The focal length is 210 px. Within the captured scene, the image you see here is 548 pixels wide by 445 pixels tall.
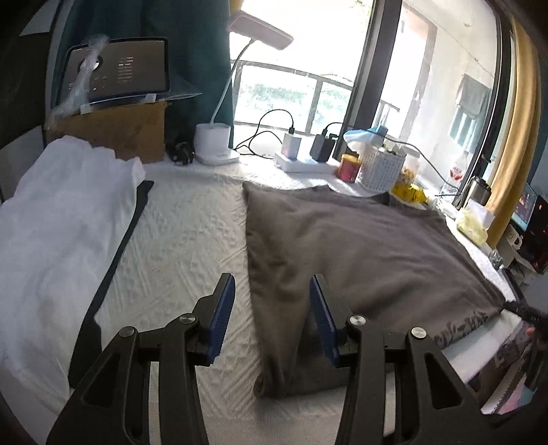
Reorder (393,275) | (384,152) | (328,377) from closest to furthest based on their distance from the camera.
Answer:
(328,377) < (393,275) < (384,152)

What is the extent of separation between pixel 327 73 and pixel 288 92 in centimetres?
45.3

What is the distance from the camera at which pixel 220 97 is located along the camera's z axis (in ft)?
1.307

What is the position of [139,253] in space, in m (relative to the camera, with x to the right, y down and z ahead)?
(-0.154, 0.032, 0.206)

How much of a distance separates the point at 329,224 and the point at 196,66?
41.9 centimetres

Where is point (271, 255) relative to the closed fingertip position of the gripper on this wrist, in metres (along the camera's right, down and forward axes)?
(-0.001, 0.000, 0.113)

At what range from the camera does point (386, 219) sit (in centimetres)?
38.5

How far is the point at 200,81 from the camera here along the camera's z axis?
0.356 metres

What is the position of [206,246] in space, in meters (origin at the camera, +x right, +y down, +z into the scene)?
(-0.079, 0.025, 0.244)

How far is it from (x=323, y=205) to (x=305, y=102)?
183.6 centimetres

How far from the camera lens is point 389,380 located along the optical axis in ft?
0.461

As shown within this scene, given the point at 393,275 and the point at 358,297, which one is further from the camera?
the point at 393,275

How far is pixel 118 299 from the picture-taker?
15.6 cm

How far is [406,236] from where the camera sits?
1.168 feet

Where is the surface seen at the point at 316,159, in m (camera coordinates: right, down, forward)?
(0.113, -0.170, 0.514)

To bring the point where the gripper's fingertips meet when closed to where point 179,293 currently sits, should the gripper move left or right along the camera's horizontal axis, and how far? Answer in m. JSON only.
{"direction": "left", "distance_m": 0.092}

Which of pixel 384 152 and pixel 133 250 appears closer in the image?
pixel 133 250

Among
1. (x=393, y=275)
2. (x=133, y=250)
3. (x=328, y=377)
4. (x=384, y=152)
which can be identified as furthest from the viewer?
(x=384, y=152)

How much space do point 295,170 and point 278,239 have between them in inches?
10.67

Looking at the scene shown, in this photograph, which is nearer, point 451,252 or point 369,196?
point 451,252

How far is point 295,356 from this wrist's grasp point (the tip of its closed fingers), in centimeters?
7.4

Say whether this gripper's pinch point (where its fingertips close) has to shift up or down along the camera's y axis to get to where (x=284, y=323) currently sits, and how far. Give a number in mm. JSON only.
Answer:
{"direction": "down", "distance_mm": 53}

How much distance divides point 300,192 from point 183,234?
23.2cm

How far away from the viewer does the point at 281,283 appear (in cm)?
21.0

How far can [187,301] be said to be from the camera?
0.182 meters

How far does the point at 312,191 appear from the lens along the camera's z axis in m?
0.408
